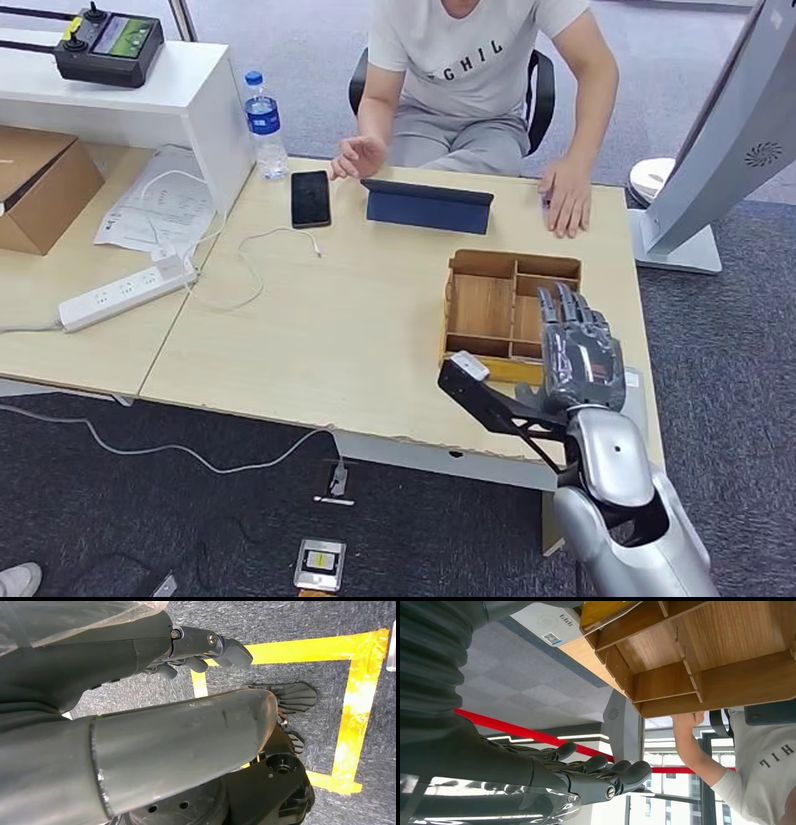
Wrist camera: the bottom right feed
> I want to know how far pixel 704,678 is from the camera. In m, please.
0.279 meters
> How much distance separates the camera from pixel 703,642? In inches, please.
9.9 inches
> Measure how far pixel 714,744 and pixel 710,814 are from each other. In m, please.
1.088 meters
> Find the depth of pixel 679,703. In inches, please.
11.4 inches
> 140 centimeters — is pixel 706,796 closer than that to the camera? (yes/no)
no
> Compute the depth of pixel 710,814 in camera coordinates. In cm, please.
282.3 centimeters
